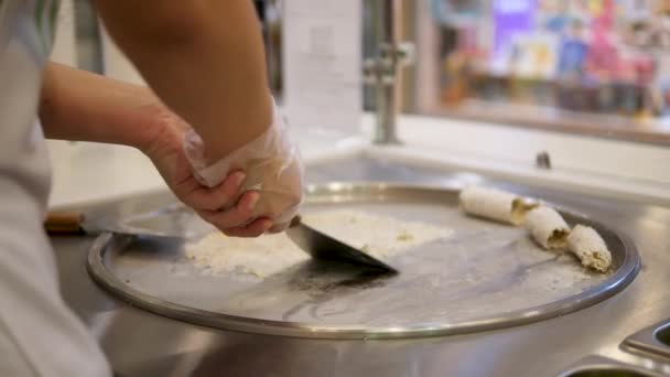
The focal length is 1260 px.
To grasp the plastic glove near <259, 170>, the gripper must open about 10.0 centimetres.
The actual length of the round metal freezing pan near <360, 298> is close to 45.7 centimetres.
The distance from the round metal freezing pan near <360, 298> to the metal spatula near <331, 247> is 9.6 centimetres.
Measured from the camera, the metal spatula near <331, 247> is 112.5 centimetres away.
